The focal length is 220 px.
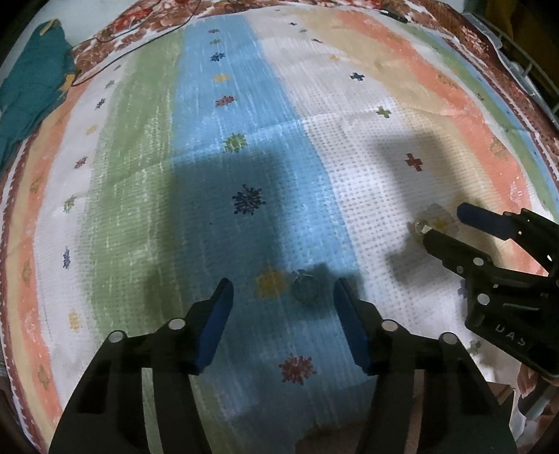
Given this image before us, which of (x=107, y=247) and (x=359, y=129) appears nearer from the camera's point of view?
(x=107, y=247)

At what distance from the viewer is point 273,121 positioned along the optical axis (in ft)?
0.562

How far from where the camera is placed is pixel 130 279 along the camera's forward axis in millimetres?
130

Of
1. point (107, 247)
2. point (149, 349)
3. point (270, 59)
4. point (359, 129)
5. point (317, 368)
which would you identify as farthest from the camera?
point (270, 59)

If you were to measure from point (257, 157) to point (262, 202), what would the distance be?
3.9 cm

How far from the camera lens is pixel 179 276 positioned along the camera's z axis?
0.436 feet

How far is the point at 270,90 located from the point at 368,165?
12.1 centimetres

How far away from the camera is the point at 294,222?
14.3 centimetres

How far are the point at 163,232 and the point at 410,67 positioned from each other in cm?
37.4

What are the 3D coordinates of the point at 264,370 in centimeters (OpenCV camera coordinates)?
(-1.0, 8.8, 11.4)

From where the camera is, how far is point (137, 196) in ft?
0.499

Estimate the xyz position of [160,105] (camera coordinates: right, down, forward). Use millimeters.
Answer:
(-131, -134, 188)

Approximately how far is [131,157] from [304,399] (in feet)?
0.795

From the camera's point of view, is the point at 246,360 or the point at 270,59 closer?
the point at 246,360

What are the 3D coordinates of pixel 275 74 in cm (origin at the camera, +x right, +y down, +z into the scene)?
(-0.5, -16.4, 19.5)

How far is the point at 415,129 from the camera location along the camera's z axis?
0.169 metres

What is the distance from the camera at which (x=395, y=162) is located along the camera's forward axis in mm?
156

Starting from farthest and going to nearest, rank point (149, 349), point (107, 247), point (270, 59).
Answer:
point (270, 59) > point (107, 247) > point (149, 349)

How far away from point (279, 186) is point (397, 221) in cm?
8.9

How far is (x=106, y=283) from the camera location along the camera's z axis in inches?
5.00

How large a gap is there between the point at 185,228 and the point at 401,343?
0.143m

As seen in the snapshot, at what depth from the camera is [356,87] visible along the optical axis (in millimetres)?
186

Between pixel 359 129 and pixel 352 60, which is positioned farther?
pixel 352 60
